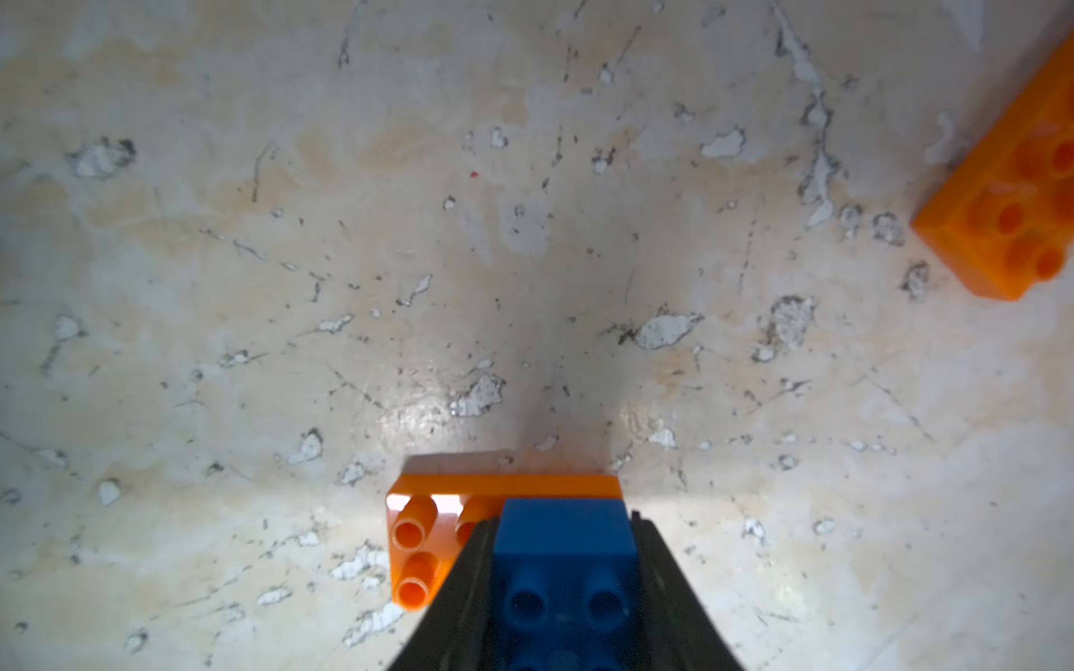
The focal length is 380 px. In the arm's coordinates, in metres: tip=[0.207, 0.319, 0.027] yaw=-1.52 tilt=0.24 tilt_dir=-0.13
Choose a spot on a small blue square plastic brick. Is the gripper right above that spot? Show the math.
Small blue square plastic brick: pixel (564, 551)
Going straight down, the gripper lands at: (552, 543)
Offset right in the image ≈ 0.002 m
Offset up in the image ≈ 0.012 m, ignoring height (the point only appears below the landing spot because of the viewpoint)
Image right, in the arm's axes = (cos(yaw), sin(yaw)) = (cos(-1.52), sin(-1.52)) = (0.051, -0.999)
Image up, in the arm's axes = (-sin(yaw), cos(yaw)) = (0.999, 0.051)
Move = offset right × image right + offset up × image up = 0.002 × (0.051, -0.999) + 0.012 × (0.999, 0.051) = (0.012, -0.001) m
Goal = tip + move = (0.207, 0.319) + (0.012, -0.001) = (0.219, 0.318) m
Distance to move = √(0.012² + (-0.001)²) = 0.012 m
Lined up (within 0.02 m)? 0.012 < 0.02, so yes
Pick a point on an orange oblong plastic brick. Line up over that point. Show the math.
Orange oblong plastic brick: pixel (993, 222)
Going straight down, the gripper lands at: (552, 543)
Offset right in the image ≈ 0.109 m
Offset up in the image ≈ 0.074 m
Image right, in the arm's axes = (cos(yaw), sin(yaw)) = (cos(-1.52), sin(-1.52)) = (0.051, -0.999)
Image up, in the arm's axes = (-sin(yaw), cos(yaw)) = (0.999, 0.051)
Move = offset right × image right + offset up × image up = 0.109 × (0.051, -0.999) + 0.074 × (0.999, 0.051) = (0.079, -0.105) m
Goal = tip + move = (0.207, 0.319) + (0.079, -0.105) = (0.286, 0.214) m
Distance to move = √(0.079² + (-0.105)²) = 0.131 m
Lined up to begin with (within 0.02 m)? 0.131 ≥ 0.02, so no
